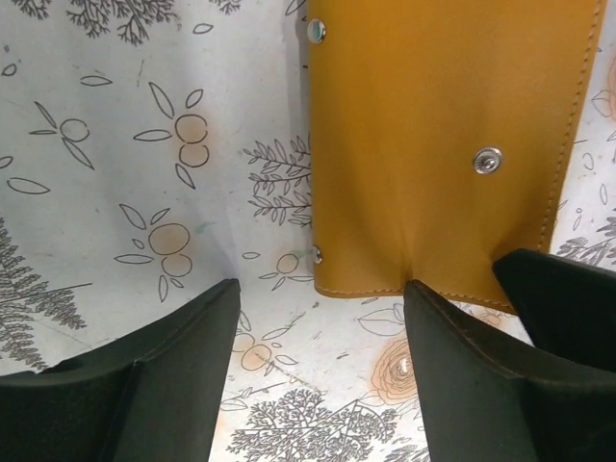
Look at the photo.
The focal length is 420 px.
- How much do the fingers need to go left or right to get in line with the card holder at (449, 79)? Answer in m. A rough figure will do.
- right by 0.04 m
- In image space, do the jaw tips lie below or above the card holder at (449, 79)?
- below
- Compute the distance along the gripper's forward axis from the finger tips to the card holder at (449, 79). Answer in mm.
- 32 mm
